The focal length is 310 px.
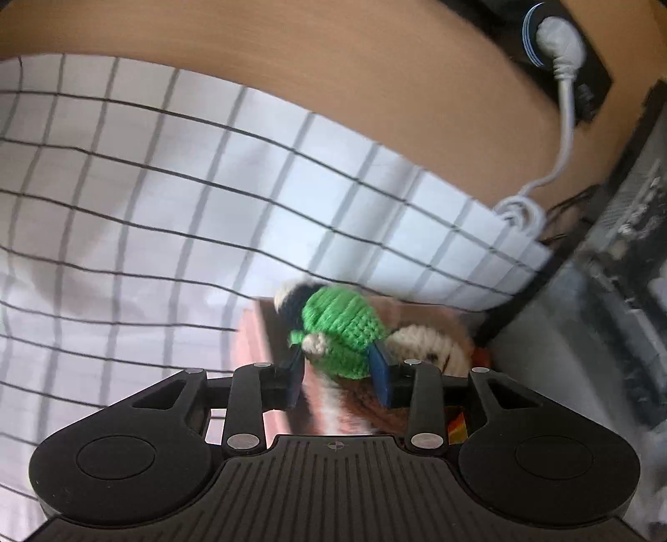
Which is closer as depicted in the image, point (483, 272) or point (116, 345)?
point (116, 345)

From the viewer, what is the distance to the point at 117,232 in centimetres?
18.9

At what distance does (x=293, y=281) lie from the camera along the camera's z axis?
25.4 cm

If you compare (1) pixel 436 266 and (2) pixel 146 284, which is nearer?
(2) pixel 146 284

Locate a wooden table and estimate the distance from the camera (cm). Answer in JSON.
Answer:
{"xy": [292, 54], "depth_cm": 18.2}

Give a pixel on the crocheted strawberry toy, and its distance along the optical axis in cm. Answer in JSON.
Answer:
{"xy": [340, 330], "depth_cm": 14.2}

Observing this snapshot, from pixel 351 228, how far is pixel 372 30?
160 mm

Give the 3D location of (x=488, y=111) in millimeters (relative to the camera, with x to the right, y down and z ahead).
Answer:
(142, -148, 234)

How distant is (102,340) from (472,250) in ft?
1.09

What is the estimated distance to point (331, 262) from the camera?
26.1 centimetres

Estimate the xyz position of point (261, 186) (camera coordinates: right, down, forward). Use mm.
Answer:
(-52, -61, 218)

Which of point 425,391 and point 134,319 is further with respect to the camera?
point 134,319

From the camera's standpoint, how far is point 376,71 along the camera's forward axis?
0.20 metres

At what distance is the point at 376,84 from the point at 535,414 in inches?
9.17

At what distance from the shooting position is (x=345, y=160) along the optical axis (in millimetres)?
218

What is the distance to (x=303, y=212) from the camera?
0.23 metres

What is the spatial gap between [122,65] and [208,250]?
0.16 metres

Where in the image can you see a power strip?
(590, 89)

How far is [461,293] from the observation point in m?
0.32

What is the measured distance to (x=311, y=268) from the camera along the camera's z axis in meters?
0.26
